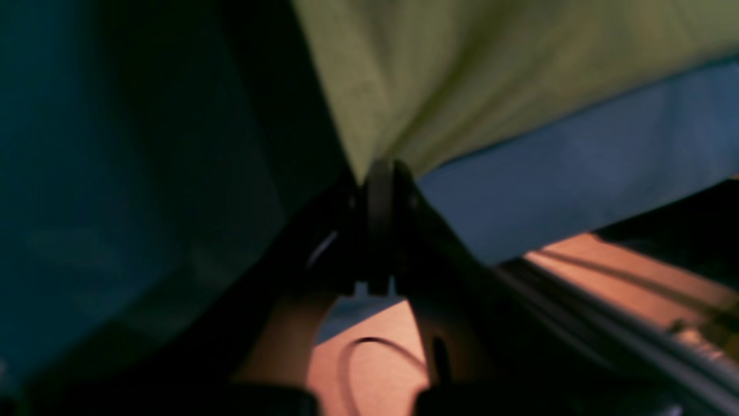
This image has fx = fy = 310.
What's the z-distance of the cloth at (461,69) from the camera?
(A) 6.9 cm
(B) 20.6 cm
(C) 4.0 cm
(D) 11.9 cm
D

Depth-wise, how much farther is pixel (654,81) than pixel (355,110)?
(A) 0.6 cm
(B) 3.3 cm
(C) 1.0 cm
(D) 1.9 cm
B

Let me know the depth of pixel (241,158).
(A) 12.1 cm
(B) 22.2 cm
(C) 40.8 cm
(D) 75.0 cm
A

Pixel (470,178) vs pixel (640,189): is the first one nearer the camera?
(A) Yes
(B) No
A

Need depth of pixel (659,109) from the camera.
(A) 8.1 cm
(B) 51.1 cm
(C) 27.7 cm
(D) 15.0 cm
D

